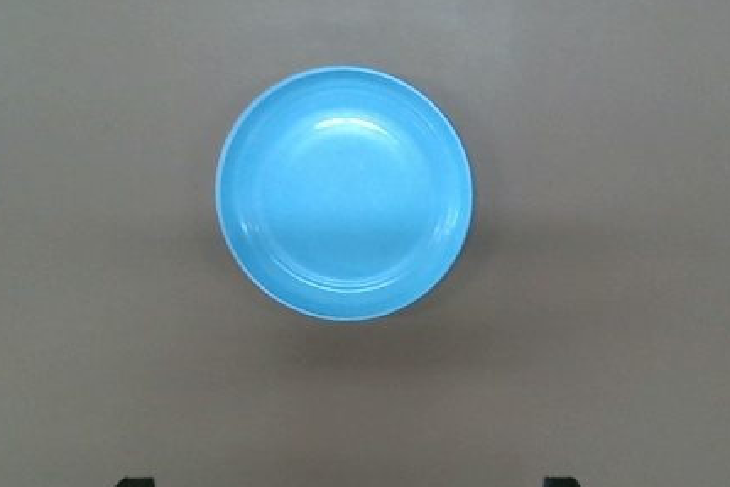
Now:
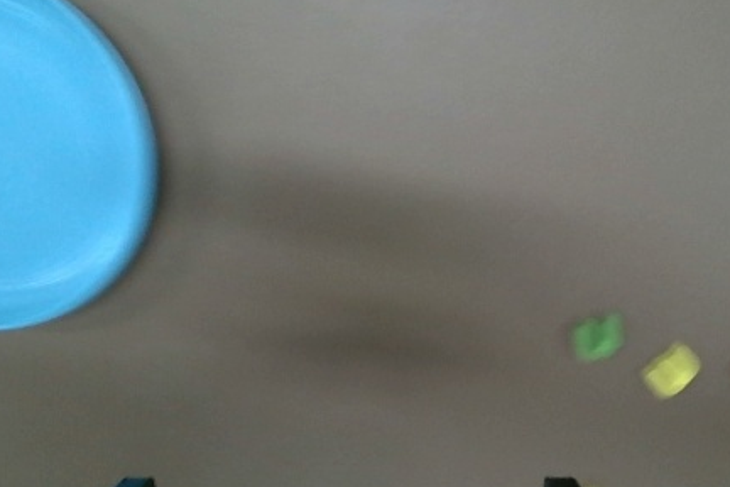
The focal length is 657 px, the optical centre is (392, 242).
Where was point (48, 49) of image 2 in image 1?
[388, 116]
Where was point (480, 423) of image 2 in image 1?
[723, 322]
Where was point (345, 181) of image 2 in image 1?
[598, 164]
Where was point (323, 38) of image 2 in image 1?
[569, 68]
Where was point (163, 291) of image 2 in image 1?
[481, 268]
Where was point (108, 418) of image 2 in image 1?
[453, 369]
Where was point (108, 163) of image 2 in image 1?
[438, 184]
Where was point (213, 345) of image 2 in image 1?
[521, 301]
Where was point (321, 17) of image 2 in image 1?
[566, 54]
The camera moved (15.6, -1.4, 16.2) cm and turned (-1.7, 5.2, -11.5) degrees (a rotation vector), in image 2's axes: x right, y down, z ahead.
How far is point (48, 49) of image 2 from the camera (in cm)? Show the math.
Same point in image 1: (388, 116)
Lens distortion: small
Without the rotation = (388, 116) rotated by (1.7, -5.2, 11.5) degrees = (356, 91)
Shift in x = 356 - 48 = 308 px
Pixels from centre = 356 - 392 = -36 px
Depth = (focal length * move right - pixels from centre * move ahead) / shift = (657 * 15.6 - (-36) * 16.2) / 308 = (10249.2 - (-583.2)) / 308 = 10832.4 / 308 = 35.2 cm
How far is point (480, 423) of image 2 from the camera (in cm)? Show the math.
Same point in image 1: (723, 322)
Lens distortion: small
Without the rotation = (723, 322) rotated by (1.7, -5.2, 11.5) degrees = (631, 355)
Shift in x = 631 - 480 = 151 px
Pixels from centre = 631 - 392 = 239 px
Depth = (focal length * move right - pixels from centre * move ahead) / shift = (657 * 15.6 - 239 * 16.2) / 151 = (10249.2 - 3871.8) / 151 = 6377.4 / 151 = 42.2 cm
